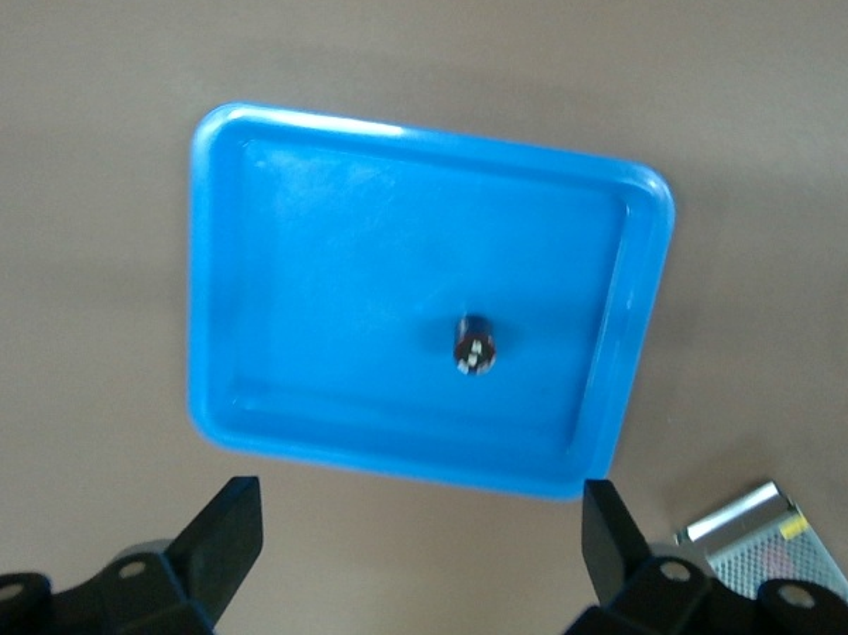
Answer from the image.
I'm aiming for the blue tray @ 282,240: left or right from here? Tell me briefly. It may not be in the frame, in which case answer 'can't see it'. The blue tray @ 282,240 lies to the gripper's left.
